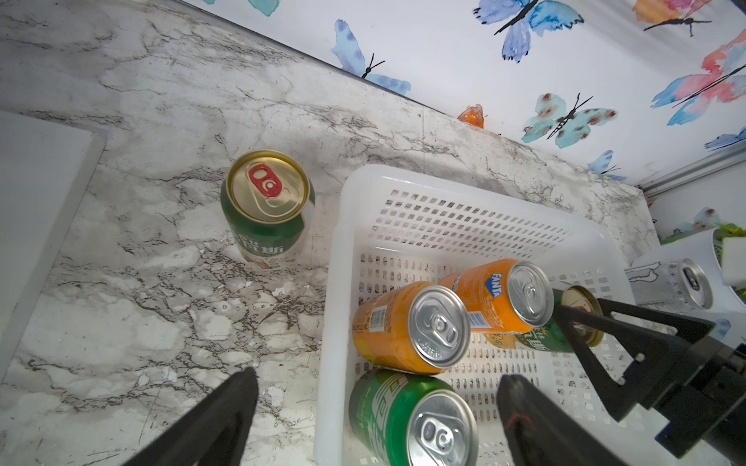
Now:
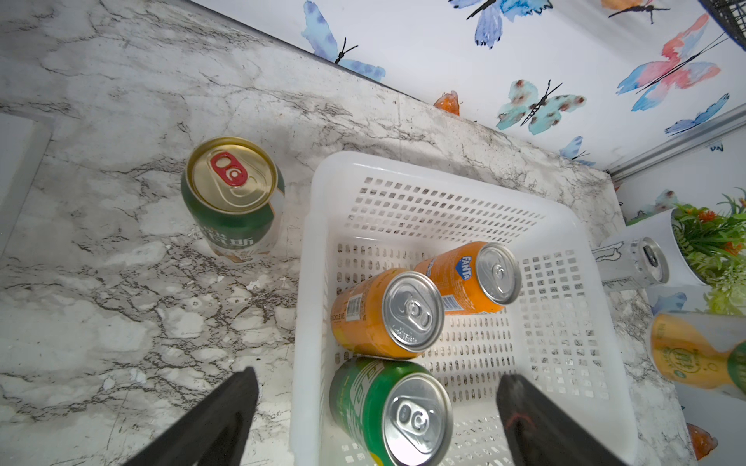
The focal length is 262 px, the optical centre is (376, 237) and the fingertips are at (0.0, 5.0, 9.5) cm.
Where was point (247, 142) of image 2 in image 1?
[282, 155]
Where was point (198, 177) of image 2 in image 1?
[237, 188]
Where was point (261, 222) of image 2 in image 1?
[292, 232]
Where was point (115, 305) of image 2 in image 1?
[152, 305]
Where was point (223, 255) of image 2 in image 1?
[252, 261]
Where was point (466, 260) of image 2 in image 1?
[496, 277]
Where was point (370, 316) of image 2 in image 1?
[396, 328]
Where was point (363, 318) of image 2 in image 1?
[388, 330]
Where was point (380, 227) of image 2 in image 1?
[403, 238]
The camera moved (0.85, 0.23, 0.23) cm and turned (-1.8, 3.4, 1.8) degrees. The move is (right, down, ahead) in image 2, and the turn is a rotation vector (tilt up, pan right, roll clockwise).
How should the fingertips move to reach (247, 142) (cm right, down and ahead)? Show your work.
Same point in image 1: (282, 155)
Lens distortion: small
With the camera's turn undone = (282, 155) rotated by (1.8, -3.4, -1.8) degrees = (260, 147)
Disparity in x = 260 − 247 = 13 px
Pixels from centre = 260 − 376 = -116 px
Depth = (focal length × move right − pixels from centre × move ahead) / disparity = (262 × 0.85 − (-116) × 0.23) / 13 = (222.7 − (-26.68)) / 13 = 249.38 / 13 = 19.2 cm
Right of the camera ≈ -9.5 cm
Down from the camera ≈ -6.5 cm
From the fingertips = (right, down, depth) − fingertips = (-9.5, -6.5, 19.2) − (0.0, 5.0, 9.5) = (-9.5, -11.5, 9.7) cm
Between the fingers? no
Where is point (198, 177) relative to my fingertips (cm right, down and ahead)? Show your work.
Same point in image 1: (237, 188)
Lens distortion: small
With the camera's turn undone = (237, 188) rotated by (1.8, -3.4, -1.8) degrees = (214, 182)
Disparity in x = 214 − 198 = 16 px
Pixels from centre = 214 − 376 = -162 px
Depth = (focal length × move right − pixels from centre × move ahead) / disparity = (262 × 0.85 − (-162) × 0.23) / 16 = (222.7 − (-37.26)) / 16 = 259.96 / 16 = 16.2 cm
Right of the camera ≈ -11.1 cm
Down from the camera ≈ -3.5 cm
From the fingertips = (right, down, depth) − fingertips = (-11.1, -3.5, 16.2) − (0.0, 5.0, 9.5) = (-11.1, -8.5, 6.7) cm
Between the fingers? no
